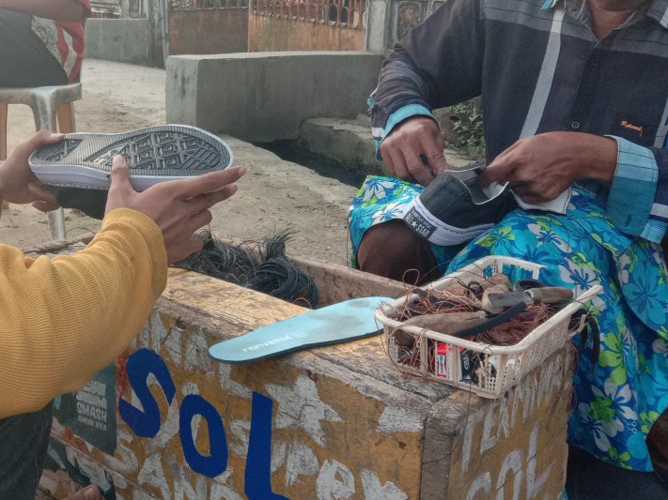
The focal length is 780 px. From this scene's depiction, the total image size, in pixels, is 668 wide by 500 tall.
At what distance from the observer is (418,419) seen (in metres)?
1.25

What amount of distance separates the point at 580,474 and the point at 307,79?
4.87 metres

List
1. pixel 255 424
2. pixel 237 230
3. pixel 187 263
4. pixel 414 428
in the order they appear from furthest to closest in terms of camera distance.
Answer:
pixel 237 230, pixel 187 263, pixel 255 424, pixel 414 428

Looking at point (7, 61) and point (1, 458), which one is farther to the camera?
point (7, 61)

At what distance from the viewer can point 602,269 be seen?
174cm

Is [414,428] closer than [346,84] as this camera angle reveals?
Yes

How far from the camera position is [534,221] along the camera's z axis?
1771 mm

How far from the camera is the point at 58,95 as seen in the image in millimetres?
3401

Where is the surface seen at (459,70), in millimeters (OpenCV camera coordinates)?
(367, -522, 2266)

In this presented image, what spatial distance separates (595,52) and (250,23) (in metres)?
7.19

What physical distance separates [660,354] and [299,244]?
234 cm

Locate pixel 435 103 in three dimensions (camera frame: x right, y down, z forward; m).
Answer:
(0.31, -0.44, 2.34)

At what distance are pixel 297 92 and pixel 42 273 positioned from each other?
521cm

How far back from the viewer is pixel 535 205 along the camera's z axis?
1817 mm

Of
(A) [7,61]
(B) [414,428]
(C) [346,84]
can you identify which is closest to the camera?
(B) [414,428]

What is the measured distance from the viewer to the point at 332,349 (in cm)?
144

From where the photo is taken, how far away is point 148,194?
136cm

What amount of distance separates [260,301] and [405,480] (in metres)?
0.58

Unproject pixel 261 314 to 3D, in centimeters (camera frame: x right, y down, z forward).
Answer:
(-15, 14, 164)

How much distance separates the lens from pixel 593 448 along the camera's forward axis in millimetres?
1724

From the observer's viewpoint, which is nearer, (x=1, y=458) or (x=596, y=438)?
(x=1, y=458)

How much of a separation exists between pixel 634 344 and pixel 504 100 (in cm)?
75

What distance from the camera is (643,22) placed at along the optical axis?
73.8 inches
